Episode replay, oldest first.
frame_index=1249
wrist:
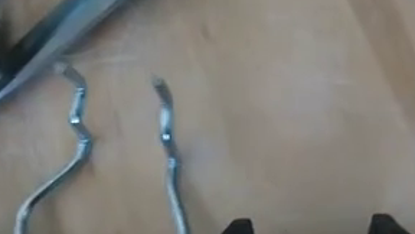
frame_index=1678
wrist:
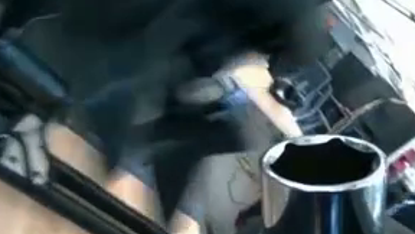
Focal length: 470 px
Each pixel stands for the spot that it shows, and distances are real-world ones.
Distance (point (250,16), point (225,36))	1.6 centimeters
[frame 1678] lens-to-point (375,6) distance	476.6 centimeters
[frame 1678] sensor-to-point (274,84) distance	219.7 centimeters
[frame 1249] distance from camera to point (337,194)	10.9 centimeters
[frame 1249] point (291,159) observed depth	11.5 centimeters
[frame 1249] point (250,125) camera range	11.9 centimeters
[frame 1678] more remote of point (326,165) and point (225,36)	point (225,36)
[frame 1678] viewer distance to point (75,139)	69.7 centimeters
